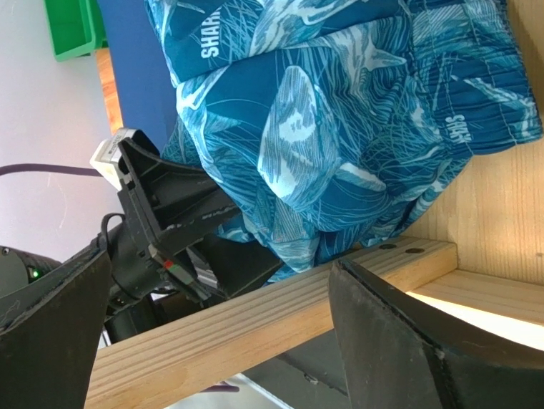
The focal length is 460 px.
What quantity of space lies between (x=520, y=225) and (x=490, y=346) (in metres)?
0.216

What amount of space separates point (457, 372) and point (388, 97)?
0.614 ft

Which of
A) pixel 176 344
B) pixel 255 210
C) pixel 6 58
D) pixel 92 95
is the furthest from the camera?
pixel 92 95

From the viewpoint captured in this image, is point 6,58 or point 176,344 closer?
point 176,344

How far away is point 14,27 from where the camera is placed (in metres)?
0.739

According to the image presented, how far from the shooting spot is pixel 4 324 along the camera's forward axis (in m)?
0.081

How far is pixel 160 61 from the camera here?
428mm

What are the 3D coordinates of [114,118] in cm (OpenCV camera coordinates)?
(-27.7, -15.0, 78.1)

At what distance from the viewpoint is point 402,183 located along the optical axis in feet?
0.848

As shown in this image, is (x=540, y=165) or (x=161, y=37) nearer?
(x=161, y=37)

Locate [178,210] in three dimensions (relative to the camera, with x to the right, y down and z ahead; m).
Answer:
(-0.060, 0.004, 0.290)

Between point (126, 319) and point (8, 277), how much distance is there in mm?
289

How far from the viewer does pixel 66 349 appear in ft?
0.347

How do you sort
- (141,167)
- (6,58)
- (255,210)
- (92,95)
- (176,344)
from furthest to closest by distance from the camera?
(92,95) > (6,58) > (141,167) > (255,210) > (176,344)

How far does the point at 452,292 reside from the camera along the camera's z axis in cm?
27.0

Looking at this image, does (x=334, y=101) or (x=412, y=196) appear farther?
(x=412, y=196)

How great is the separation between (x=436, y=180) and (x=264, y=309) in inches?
4.74

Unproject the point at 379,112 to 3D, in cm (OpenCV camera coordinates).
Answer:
(5.2, -4.6, 23.7)

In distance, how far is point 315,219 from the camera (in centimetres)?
25.0

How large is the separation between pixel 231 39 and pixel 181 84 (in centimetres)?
3.4

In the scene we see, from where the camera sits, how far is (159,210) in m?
0.284

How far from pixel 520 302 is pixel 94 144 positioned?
2.469 feet

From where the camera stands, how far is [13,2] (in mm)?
734
